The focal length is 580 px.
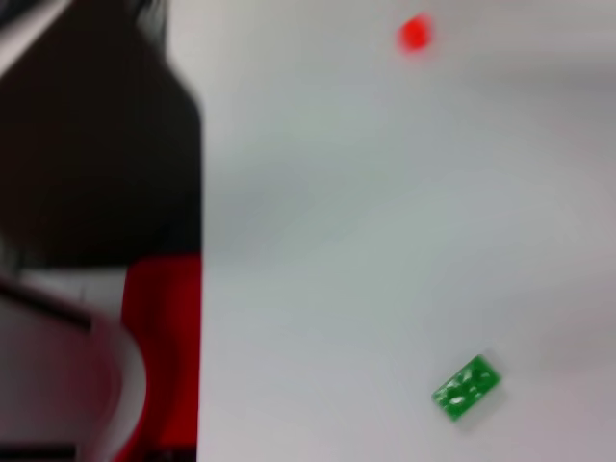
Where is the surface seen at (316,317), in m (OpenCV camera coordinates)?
(0.001, 0.046, 0.318)

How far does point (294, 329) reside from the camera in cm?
31.7

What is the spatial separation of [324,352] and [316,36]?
0.207 meters

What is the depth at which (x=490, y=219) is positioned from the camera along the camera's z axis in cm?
32.4

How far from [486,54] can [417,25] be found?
4.8 centimetres

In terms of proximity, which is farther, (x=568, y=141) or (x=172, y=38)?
(x=172, y=38)

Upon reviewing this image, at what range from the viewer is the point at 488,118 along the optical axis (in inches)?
13.61

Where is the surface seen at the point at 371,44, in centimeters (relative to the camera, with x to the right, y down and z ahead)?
(3.7, -12.1, 37.7)

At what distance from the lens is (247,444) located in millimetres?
300

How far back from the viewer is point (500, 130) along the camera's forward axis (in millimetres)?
342

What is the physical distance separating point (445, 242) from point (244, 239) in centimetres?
11.4

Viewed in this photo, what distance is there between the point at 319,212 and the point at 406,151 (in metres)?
0.064

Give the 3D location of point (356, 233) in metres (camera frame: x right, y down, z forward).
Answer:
(0.024, 0.000, 0.332)

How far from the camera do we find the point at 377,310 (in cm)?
31.4

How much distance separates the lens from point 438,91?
35.7 centimetres

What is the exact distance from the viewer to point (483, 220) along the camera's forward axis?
0.324 metres

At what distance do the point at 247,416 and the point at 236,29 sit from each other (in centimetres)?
25.1

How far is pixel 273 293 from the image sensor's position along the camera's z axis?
326 mm

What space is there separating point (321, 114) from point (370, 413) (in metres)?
0.180

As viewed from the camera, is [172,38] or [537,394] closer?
[537,394]

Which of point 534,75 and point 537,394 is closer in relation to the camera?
point 537,394
